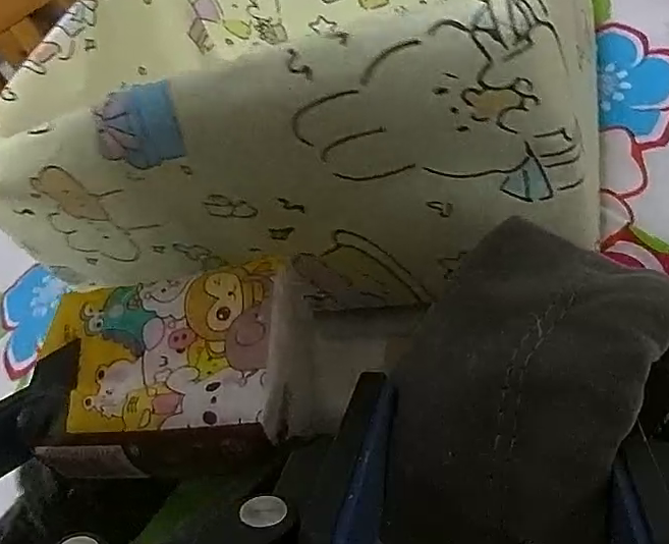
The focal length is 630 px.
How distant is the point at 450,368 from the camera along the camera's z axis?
10.8cm

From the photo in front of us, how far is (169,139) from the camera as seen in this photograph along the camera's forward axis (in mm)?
143

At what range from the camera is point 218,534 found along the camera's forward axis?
78 mm

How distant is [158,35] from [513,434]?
9.81 inches

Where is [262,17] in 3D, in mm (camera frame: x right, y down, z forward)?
(-38, -117, 279)

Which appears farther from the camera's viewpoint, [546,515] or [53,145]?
[53,145]

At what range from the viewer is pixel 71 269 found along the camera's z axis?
21.1 cm

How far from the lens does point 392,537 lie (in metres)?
0.109

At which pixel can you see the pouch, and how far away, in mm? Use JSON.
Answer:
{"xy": [543, 382], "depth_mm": 95}

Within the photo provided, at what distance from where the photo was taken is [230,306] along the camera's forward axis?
14.6 centimetres

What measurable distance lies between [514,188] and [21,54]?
795 millimetres

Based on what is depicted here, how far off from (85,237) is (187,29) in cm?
14.2

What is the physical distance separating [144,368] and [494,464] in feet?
0.277

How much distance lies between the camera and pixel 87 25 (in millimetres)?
237

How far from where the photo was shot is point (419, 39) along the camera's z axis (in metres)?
0.108

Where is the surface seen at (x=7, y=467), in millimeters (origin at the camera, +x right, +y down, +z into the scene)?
(-94, 54, 152)

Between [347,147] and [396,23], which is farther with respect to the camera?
[347,147]

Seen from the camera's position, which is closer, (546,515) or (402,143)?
(546,515)
